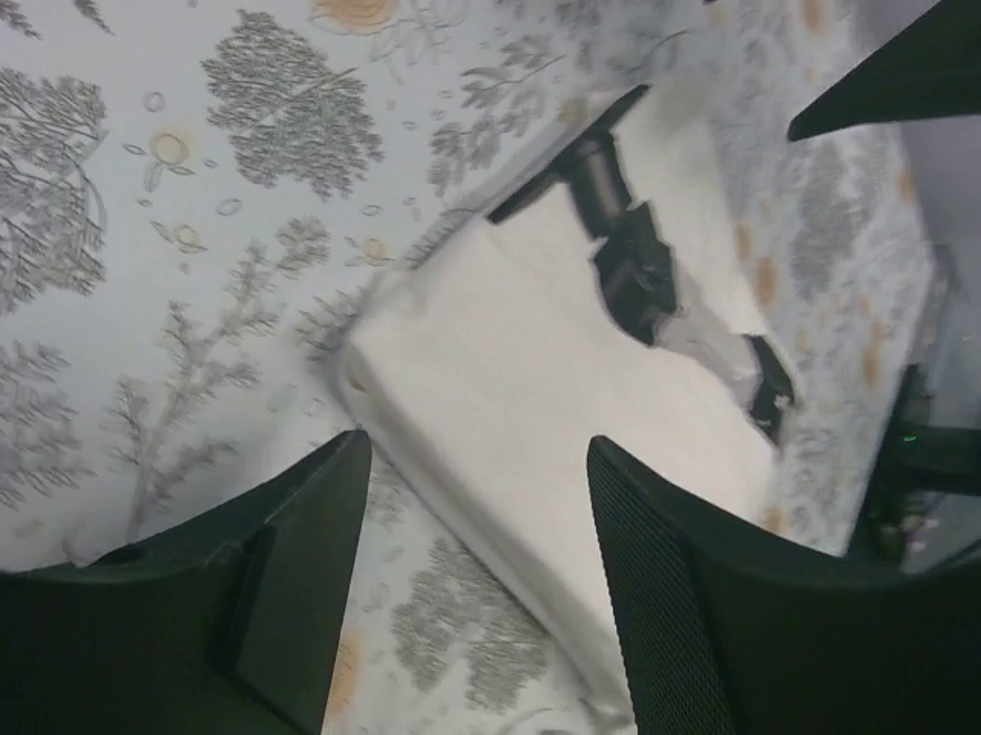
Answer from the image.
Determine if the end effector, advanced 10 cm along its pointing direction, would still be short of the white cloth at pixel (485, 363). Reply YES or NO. NO.
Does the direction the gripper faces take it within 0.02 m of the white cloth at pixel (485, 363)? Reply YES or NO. NO.
